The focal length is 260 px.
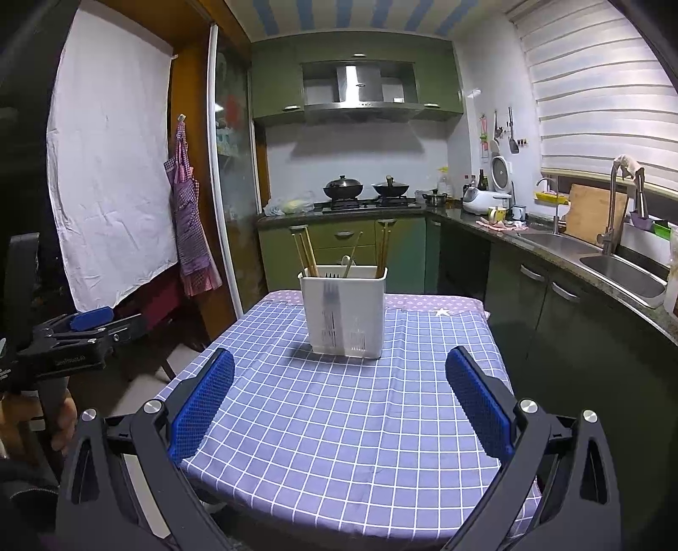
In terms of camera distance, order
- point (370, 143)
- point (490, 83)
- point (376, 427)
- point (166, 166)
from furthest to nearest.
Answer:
1. point (370, 143)
2. point (490, 83)
3. point (166, 166)
4. point (376, 427)

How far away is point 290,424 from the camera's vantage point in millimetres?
330

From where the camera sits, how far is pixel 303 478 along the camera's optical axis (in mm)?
244

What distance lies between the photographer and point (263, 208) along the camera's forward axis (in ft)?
6.886

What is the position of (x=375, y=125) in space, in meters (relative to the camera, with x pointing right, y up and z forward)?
(0.363, 1.420, 2.089)

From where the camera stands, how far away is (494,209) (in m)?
1.098

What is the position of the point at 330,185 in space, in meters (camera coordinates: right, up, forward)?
(-0.044, 0.764, 2.011)

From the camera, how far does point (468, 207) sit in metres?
1.516

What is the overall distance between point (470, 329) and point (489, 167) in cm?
175.9

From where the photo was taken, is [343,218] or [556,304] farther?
[343,218]

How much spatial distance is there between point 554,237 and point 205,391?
4.464 feet

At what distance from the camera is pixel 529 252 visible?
0.746 metres

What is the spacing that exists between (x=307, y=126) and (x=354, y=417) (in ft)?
7.817

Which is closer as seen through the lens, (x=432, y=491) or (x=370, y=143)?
(x=432, y=491)

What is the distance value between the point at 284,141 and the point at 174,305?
66.72 inches

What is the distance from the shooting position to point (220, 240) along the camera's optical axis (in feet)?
4.323

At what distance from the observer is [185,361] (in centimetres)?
156.5

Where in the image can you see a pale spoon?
(346,264)
